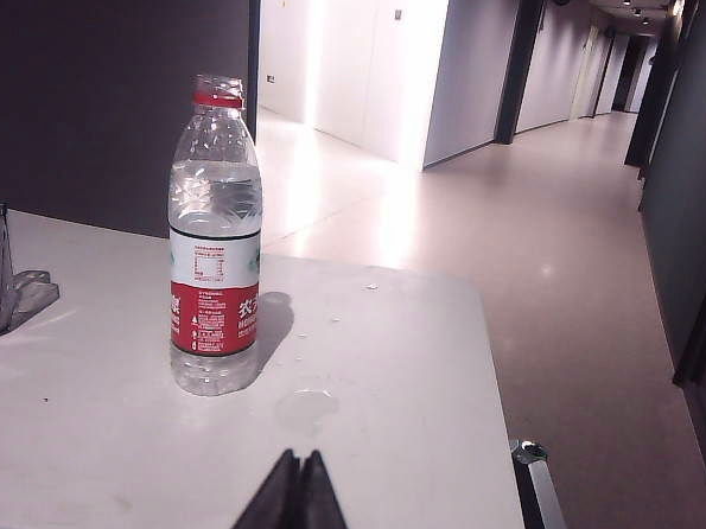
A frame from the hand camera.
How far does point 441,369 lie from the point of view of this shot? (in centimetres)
47.6 centimetres
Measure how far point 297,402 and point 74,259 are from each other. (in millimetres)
363 millimetres
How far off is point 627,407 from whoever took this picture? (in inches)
72.9 inches
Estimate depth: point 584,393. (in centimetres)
191.1 centimetres
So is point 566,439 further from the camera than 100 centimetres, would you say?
yes
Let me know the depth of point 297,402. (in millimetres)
411 millimetres
